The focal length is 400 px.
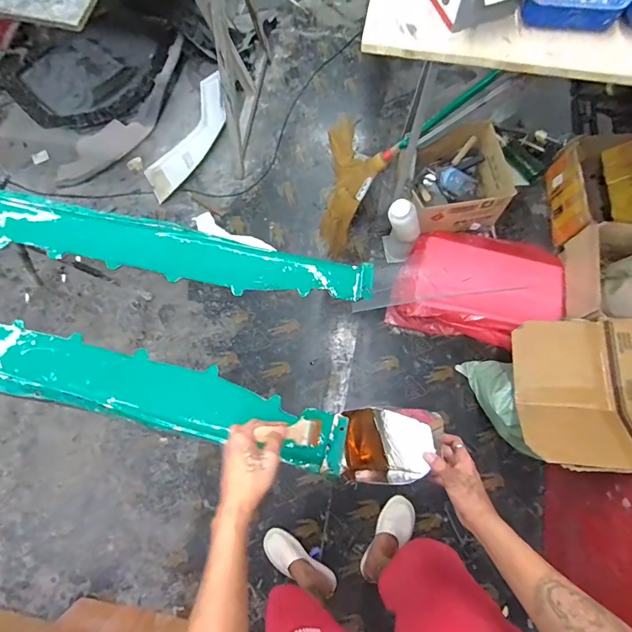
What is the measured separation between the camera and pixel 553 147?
1657mm

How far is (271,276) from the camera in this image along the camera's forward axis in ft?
2.64

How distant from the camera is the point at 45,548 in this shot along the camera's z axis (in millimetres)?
1332

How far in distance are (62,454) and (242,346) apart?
73.7cm

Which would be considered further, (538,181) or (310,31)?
(310,31)

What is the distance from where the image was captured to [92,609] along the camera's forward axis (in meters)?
1.22

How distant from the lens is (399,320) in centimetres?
153.0

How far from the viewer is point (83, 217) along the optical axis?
0.82m

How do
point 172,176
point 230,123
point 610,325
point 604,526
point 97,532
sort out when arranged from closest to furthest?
point 604,526, point 610,325, point 97,532, point 230,123, point 172,176

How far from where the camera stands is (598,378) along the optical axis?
47.07 inches

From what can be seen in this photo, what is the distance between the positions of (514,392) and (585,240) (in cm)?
59.1

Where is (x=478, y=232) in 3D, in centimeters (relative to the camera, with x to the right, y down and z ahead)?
(65.6, -33.7, 162.1)

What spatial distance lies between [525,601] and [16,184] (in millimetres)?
2133

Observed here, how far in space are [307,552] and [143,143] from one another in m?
1.80

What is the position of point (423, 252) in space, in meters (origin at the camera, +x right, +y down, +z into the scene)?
(0.415, -0.245, 1.546)

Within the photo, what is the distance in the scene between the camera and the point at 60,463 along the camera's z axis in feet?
4.62

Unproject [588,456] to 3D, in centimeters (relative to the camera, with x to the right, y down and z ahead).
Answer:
(70.4, 36.2, 102.5)

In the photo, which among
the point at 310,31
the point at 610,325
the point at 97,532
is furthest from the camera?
the point at 310,31

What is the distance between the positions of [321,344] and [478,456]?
2.273 ft

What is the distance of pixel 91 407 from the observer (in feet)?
2.31

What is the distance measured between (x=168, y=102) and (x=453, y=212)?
140.1 cm

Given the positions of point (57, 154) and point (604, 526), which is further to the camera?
point (57, 154)

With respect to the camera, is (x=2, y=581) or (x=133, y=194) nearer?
(x=2, y=581)
